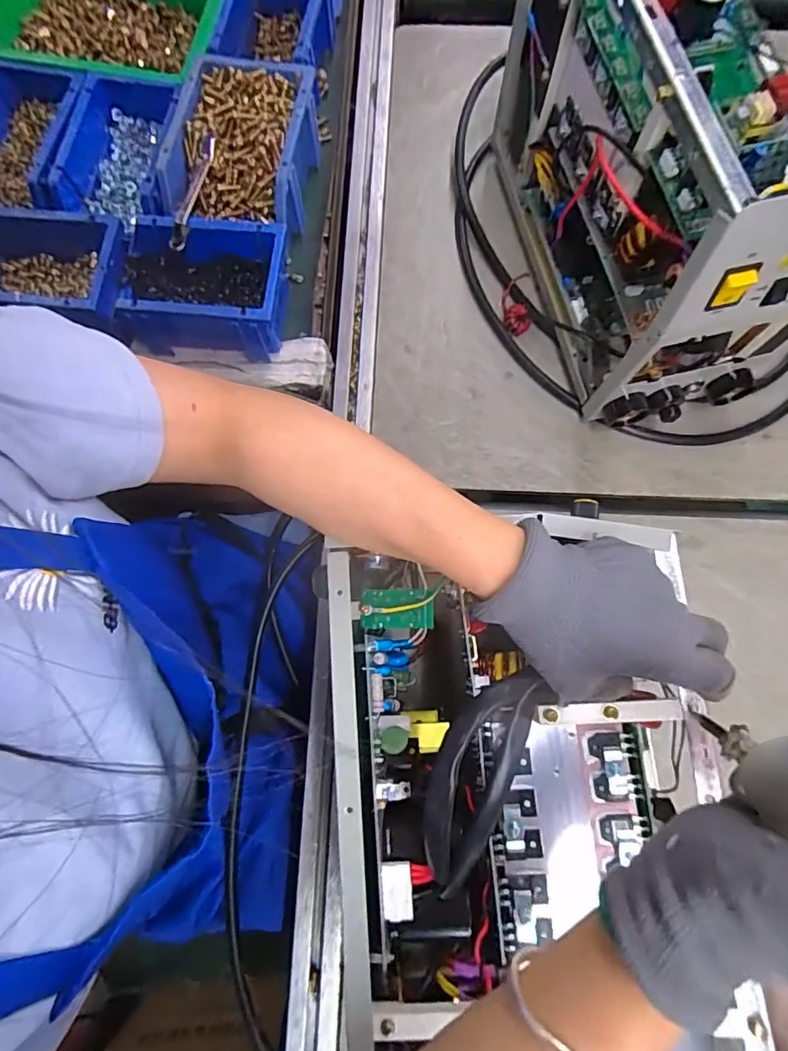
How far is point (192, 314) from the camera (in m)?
0.454
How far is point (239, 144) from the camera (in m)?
0.487
